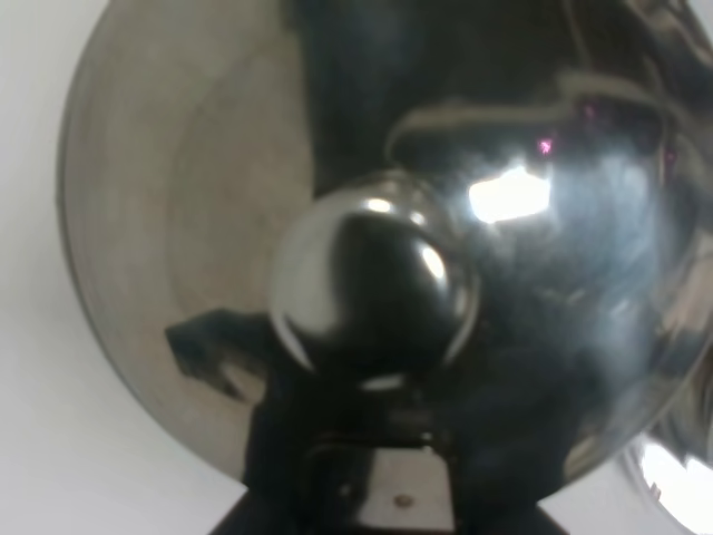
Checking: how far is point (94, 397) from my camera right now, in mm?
284 millimetres
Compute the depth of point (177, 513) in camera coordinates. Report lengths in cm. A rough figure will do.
28 centimetres
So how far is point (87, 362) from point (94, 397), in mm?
15 millimetres
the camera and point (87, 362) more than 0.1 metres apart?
Yep
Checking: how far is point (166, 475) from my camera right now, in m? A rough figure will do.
0.28 metres
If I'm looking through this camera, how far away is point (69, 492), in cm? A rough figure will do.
30 centimetres
